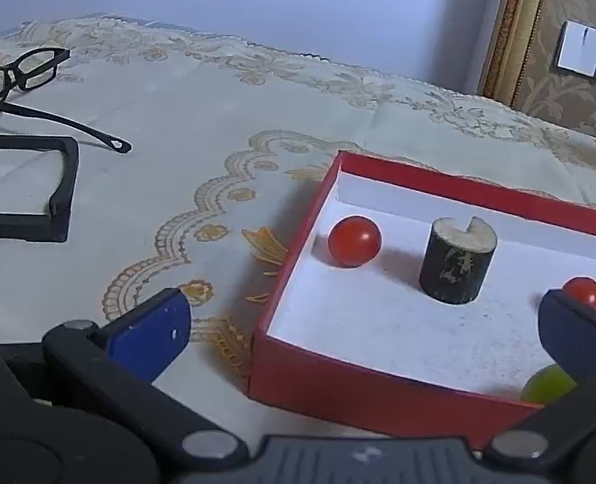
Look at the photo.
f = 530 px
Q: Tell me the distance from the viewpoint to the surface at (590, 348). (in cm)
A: Maybe 9.7 cm.
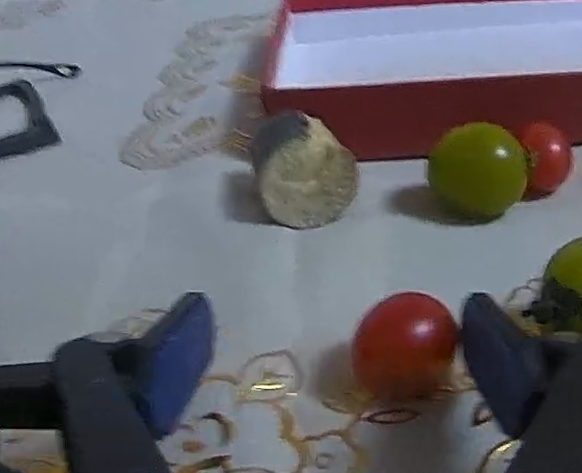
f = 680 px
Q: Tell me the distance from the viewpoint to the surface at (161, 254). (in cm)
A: Maybe 23.6 cm.
